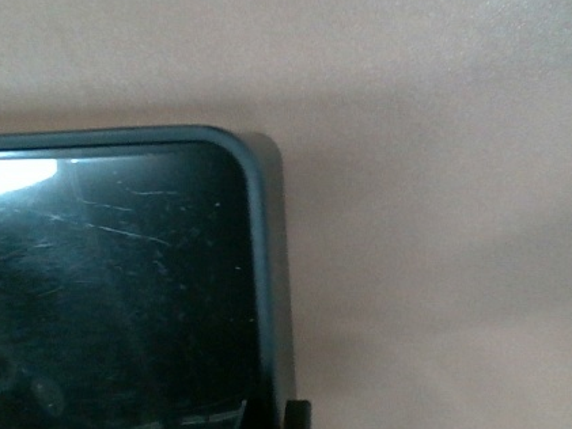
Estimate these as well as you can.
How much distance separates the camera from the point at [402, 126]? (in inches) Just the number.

8.3

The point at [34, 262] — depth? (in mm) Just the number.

221

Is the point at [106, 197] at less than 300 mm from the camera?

yes

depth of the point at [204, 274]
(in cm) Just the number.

21.4

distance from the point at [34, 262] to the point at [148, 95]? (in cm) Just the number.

8.4

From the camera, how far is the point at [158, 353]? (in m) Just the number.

0.224

